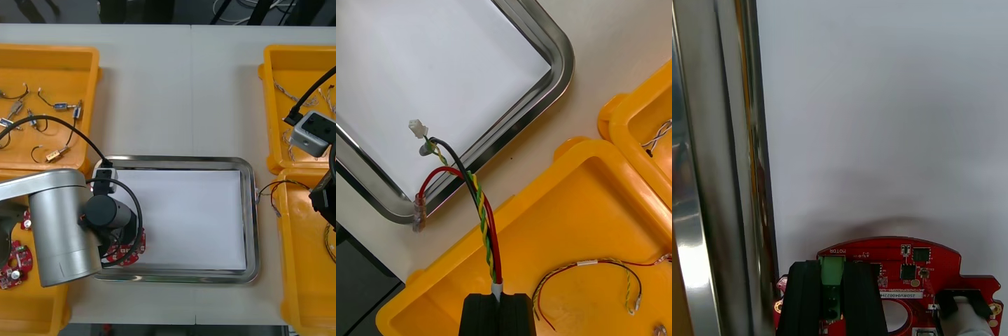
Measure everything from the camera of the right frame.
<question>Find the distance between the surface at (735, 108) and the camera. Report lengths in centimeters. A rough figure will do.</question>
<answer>10 cm</answer>
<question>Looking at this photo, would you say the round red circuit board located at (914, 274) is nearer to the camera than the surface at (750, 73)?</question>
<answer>no</answer>
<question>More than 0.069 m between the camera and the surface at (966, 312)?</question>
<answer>yes</answer>
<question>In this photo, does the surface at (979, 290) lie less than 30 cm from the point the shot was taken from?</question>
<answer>yes</answer>
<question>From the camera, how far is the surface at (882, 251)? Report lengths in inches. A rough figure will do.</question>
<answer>5 in</answer>
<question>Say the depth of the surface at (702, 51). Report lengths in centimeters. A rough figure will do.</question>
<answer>8 cm</answer>
